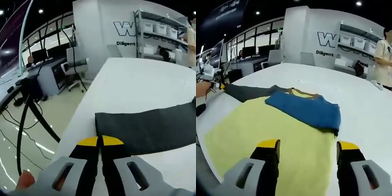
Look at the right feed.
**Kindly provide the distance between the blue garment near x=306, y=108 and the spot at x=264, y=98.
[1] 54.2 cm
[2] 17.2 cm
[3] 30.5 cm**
[2]

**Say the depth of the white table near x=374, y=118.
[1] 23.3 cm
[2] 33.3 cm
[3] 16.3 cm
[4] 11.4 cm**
[1]

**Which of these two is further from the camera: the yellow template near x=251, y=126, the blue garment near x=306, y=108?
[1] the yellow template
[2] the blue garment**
[2]

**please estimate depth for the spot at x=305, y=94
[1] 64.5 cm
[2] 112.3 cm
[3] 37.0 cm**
[3]

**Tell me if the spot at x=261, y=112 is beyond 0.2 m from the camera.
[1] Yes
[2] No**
[1]

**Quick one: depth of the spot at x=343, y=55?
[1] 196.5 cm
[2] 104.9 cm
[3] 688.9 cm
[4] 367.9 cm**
[1]

